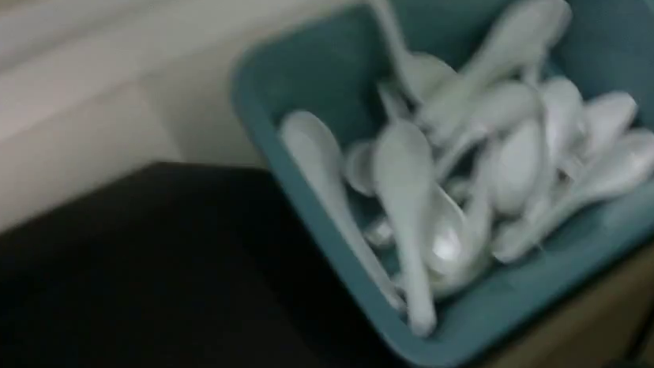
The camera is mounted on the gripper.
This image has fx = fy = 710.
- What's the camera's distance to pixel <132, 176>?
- roughly 44.6 centimeters
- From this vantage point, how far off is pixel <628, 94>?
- roughly 52.3 centimeters
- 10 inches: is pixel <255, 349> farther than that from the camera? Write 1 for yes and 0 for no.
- 1
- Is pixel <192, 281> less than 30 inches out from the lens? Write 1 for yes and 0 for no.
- 1
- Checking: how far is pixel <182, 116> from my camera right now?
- roughly 48.7 centimeters
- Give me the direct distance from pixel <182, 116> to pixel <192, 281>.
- roughly 11.2 centimeters
